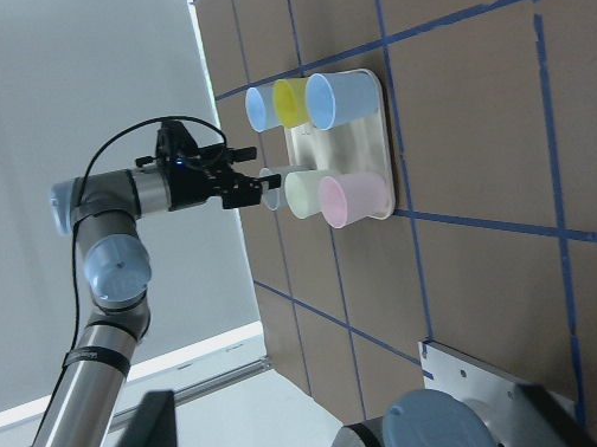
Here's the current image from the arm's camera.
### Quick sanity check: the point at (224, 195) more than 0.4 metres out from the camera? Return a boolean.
True

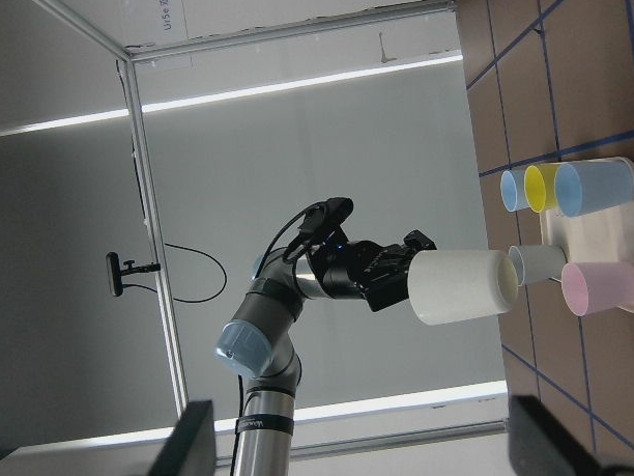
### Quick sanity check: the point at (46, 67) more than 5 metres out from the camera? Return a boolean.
False

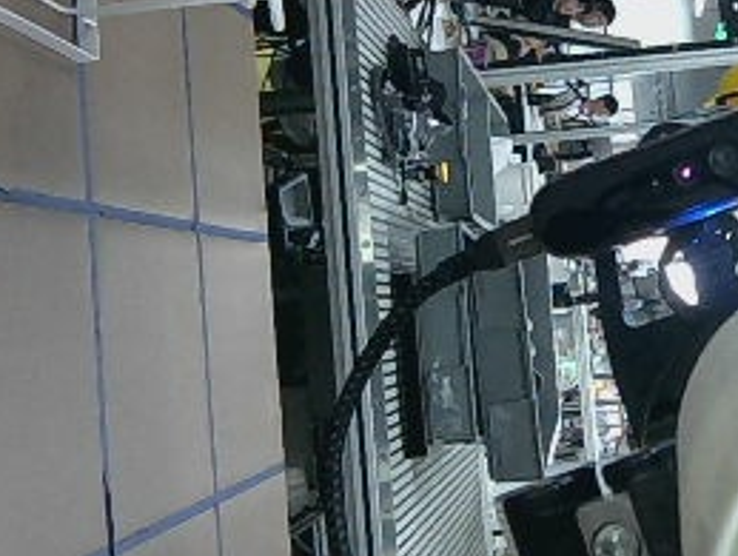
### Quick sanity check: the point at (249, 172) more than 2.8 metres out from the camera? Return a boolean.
False

